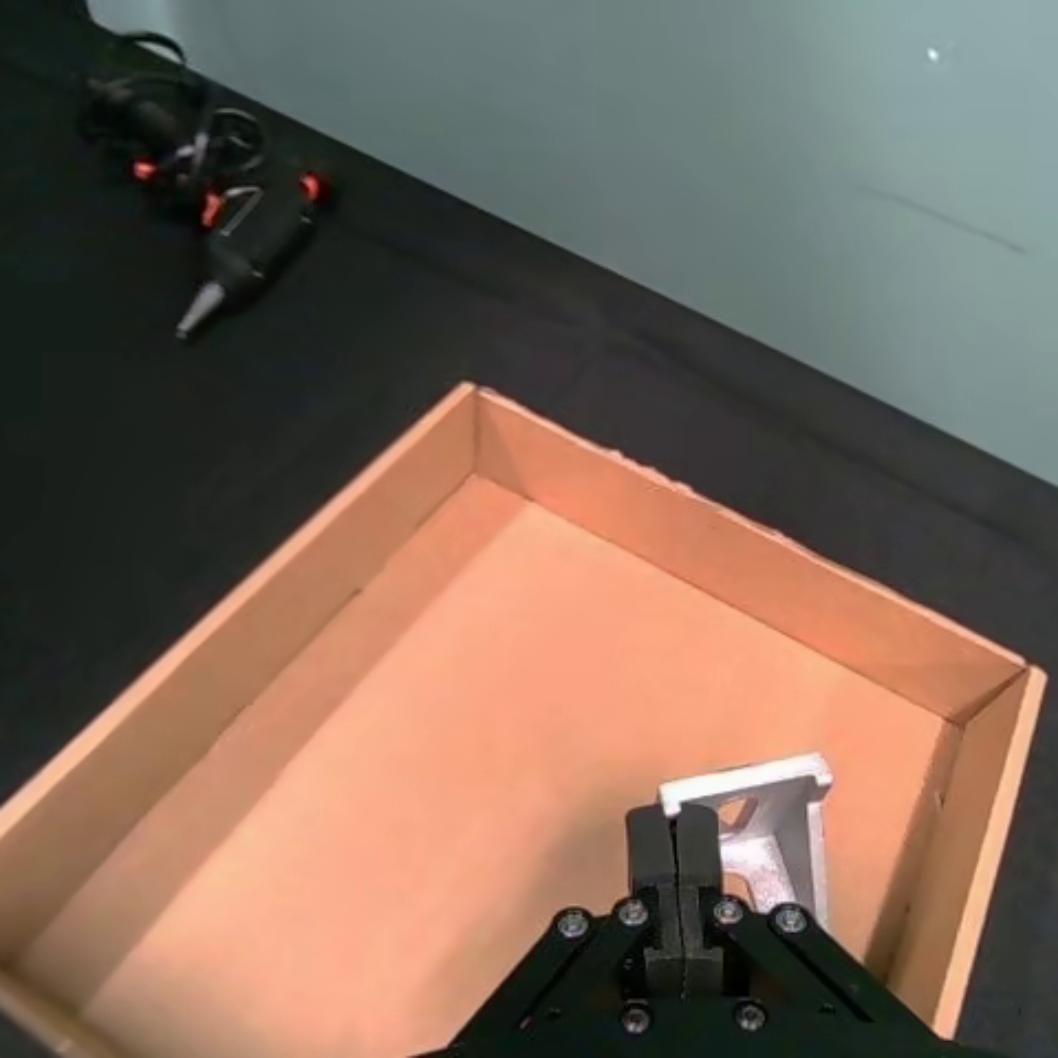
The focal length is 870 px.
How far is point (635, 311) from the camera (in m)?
0.387
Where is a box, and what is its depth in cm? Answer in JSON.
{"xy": [309, 838], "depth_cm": 22.8}
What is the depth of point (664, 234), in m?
0.707
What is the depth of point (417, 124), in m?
0.777
